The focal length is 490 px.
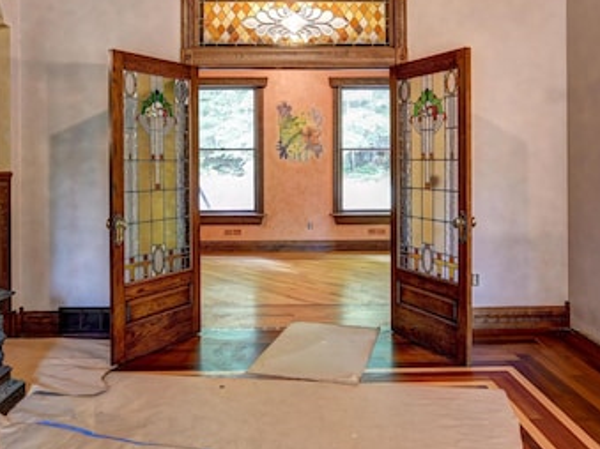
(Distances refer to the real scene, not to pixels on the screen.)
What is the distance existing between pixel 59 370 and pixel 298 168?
5.11m

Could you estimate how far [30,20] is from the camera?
13.4ft

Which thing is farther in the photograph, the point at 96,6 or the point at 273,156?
the point at 273,156

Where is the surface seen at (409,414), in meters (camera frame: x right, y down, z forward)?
(0.62, 1.04, 2.81)

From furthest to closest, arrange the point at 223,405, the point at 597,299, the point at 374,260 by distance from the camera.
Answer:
1. the point at 374,260
2. the point at 597,299
3. the point at 223,405

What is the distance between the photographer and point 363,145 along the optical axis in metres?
7.92

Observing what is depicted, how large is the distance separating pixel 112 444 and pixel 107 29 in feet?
10.3

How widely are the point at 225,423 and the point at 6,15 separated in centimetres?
355

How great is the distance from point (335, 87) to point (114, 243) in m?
5.21

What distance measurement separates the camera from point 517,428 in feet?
8.52

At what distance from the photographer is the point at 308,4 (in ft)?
13.2

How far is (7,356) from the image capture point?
3802 mm

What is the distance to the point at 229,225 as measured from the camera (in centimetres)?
814

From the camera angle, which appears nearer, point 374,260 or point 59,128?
point 59,128

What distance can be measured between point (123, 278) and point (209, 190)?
15.6 feet

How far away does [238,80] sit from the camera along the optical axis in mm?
7807

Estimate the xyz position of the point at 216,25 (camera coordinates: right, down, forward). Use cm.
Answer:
(-69, -168, 407)

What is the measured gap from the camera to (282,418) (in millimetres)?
2821

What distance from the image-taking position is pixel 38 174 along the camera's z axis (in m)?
4.22

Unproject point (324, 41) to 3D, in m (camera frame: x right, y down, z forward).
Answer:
(0.21, -1.55, 4.02)

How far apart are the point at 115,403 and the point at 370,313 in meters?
2.42

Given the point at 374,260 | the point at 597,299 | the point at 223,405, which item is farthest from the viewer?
the point at 374,260

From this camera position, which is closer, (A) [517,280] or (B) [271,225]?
(A) [517,280]
